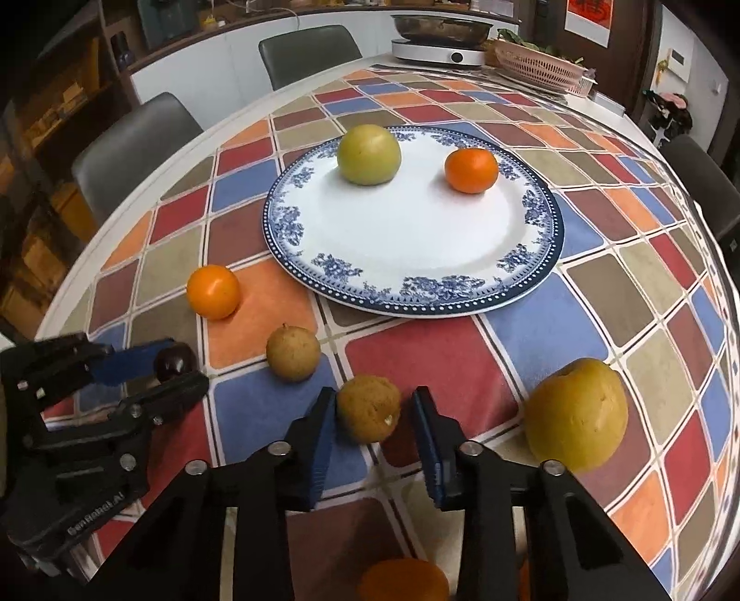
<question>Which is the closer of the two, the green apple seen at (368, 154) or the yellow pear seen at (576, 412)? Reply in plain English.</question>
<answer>Of the green apple seen at (368, 154) and the yellow pear seen at (576, 412), the lower depth value goes to the yellow pear.</answer>
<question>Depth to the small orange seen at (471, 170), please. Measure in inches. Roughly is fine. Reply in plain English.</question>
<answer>The camera is separated from the small orange seen at (471, 170) by 7 inches.</answer>
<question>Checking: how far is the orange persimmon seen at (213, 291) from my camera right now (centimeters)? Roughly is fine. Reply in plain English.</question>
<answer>Seen from the camera, the orange persimmon seen at (213, 291) lies at a depth of 14 centimeters.</answer>
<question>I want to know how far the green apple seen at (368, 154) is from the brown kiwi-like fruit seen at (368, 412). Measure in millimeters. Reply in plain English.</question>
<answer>Between the green apple seen at (368, 154) and the brown kiwi-like fruit seen at (368, 412), the distance is 168 millimeters.</answer>
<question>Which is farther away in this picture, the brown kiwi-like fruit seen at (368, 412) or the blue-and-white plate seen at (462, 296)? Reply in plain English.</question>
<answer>Comparing how far the brown kiwi-like fruit seen at (368, 412) and the blue-and-white plate seen at (462, 296) are from the camera, the farther is the blue-and-white plate.</answer>
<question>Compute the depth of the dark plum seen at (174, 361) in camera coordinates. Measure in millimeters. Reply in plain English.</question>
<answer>Looking through the camera, the dark plum seen at (174, 361) is about 122 millimeters away.</answer>
